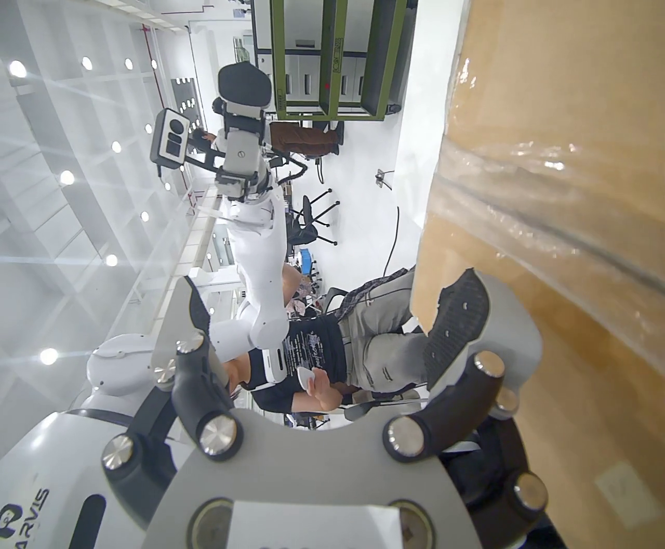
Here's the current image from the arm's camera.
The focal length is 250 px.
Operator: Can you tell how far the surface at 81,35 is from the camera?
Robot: Looks like 3.644 m.
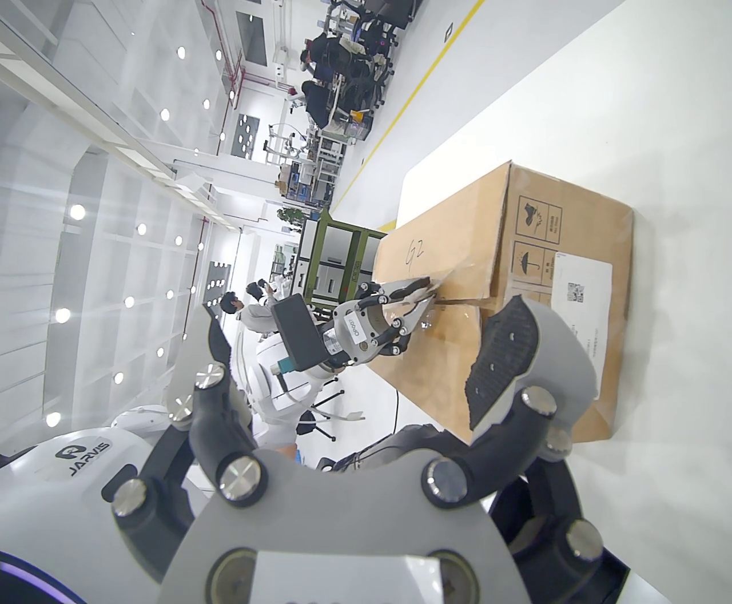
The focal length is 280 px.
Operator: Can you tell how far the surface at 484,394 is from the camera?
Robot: Looks like 0.082 m.
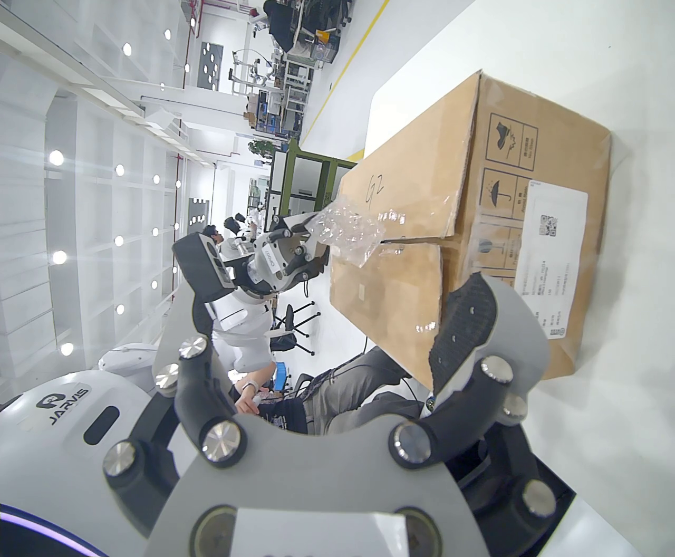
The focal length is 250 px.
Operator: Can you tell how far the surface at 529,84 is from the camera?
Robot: Looks like 0.293 m.
